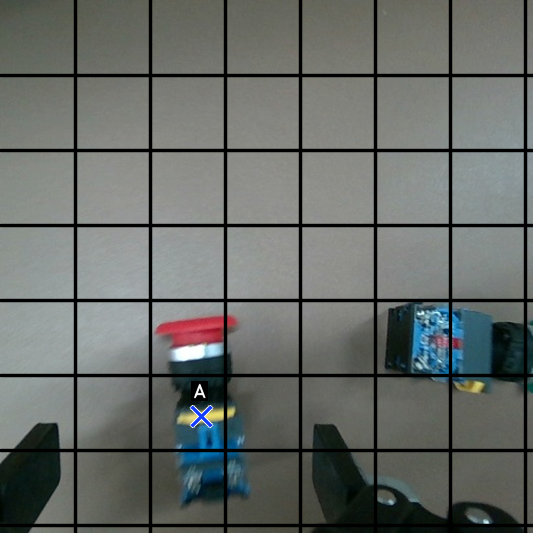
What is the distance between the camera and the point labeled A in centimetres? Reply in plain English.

The estimated depth of the point labeled A from the camera is 18.3 cm.

